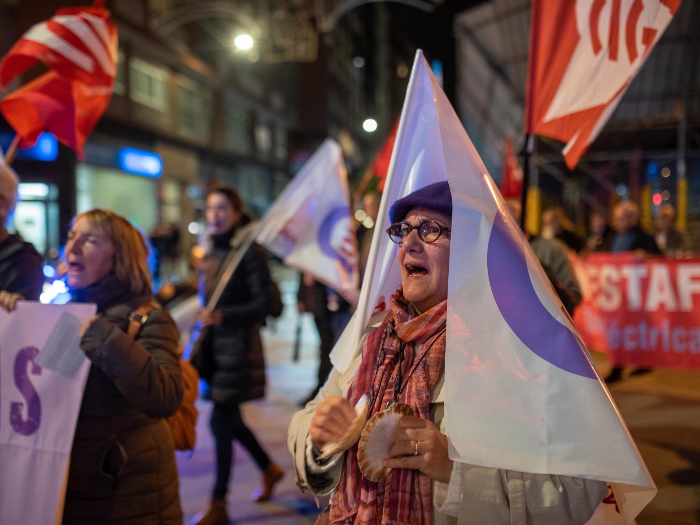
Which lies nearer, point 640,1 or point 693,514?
point 640,1

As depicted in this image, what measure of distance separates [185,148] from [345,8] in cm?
1445

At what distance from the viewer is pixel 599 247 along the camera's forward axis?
7.59 meters

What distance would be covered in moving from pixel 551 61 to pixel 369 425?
2.19 m

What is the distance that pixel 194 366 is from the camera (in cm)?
373

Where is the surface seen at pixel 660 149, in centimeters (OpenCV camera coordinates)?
(852, -310, 1603)

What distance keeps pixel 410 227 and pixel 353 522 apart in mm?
865

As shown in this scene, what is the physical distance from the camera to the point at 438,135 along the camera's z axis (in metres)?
1.80

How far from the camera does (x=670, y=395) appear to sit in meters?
6.15

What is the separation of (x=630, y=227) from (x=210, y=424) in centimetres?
550

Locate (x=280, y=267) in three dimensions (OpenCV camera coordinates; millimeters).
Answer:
(-1841, 135, 15175)

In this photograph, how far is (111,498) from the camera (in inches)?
85.1

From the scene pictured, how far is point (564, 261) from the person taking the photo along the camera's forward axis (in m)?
4.11

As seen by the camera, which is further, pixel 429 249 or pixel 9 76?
pixel 9 76

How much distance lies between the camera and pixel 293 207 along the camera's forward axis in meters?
4.33

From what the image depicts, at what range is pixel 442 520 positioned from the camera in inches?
57.7

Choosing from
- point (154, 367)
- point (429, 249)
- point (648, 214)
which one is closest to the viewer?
point (429, 249)

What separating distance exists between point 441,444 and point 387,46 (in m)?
42.1

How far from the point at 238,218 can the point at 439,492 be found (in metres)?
2.96

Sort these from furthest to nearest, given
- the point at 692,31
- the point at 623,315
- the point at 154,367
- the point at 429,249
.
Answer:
the point at 692,31
the point at 623,315
the point at 154,367
the point at 429,249

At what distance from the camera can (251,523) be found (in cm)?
354

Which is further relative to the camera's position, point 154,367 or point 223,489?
point 223,489

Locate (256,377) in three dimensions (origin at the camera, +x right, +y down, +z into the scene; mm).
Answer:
(-620, 767, 3809)
